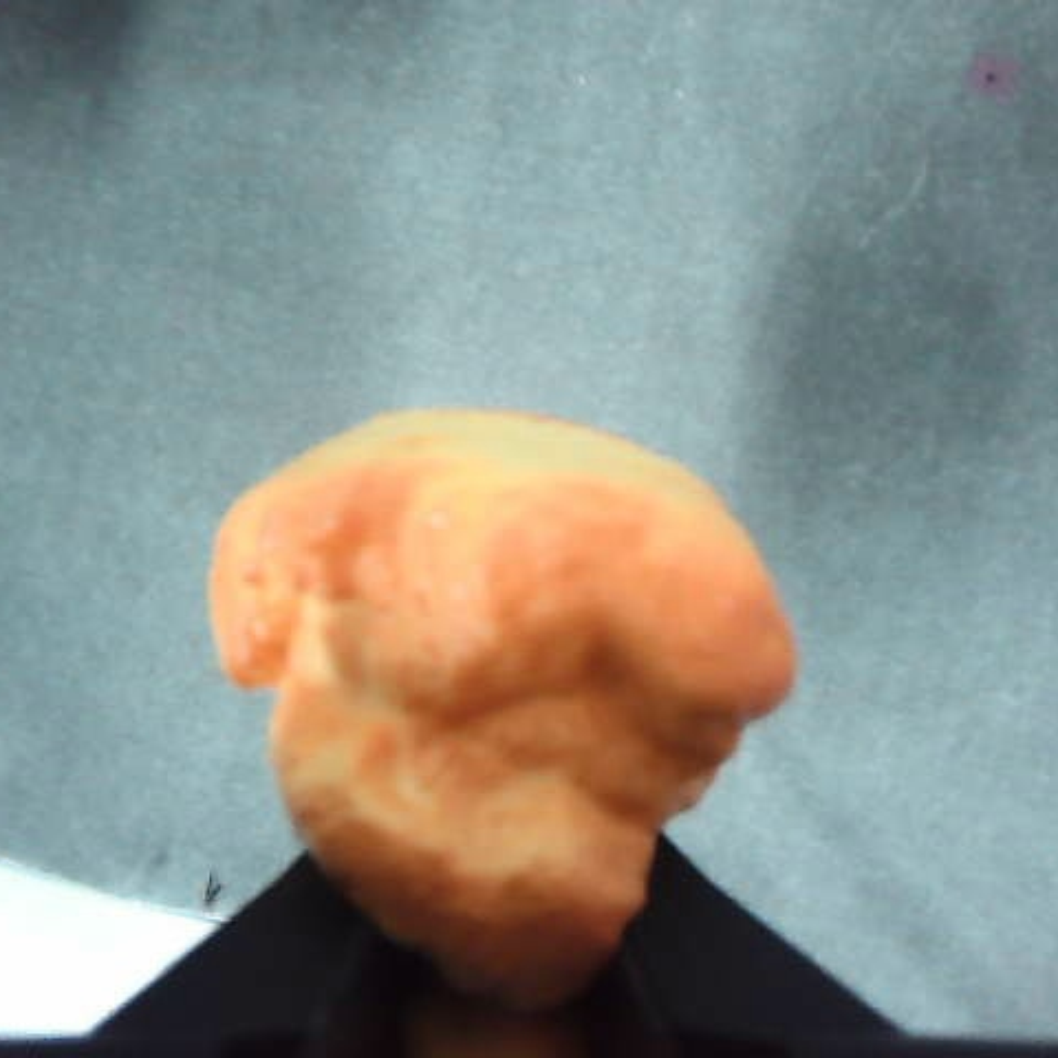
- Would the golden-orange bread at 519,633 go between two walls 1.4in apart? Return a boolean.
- False
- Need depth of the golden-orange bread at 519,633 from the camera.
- 7.2cm.
